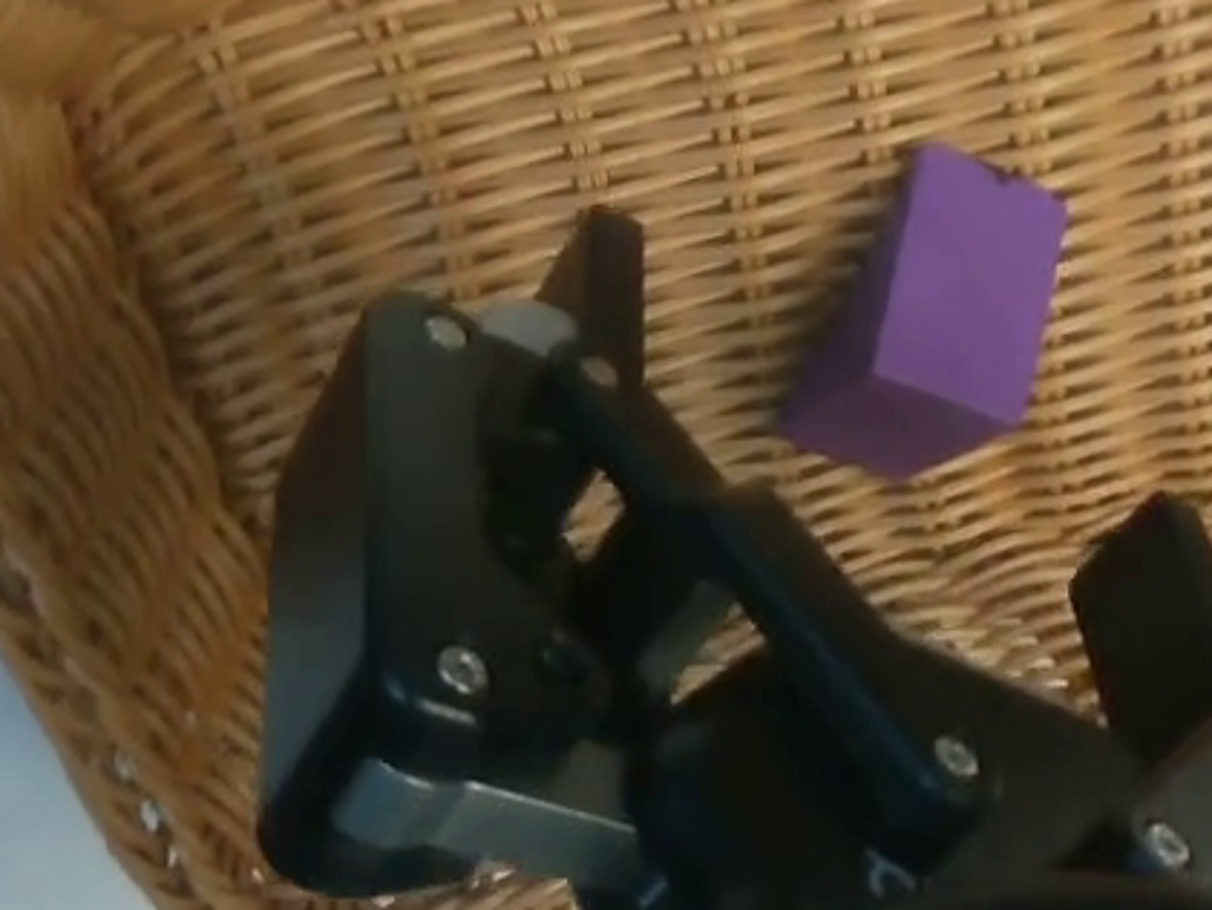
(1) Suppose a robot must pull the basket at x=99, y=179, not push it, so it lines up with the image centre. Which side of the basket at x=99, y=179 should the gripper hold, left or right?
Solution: right
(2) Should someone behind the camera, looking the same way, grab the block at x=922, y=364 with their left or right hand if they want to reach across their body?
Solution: left
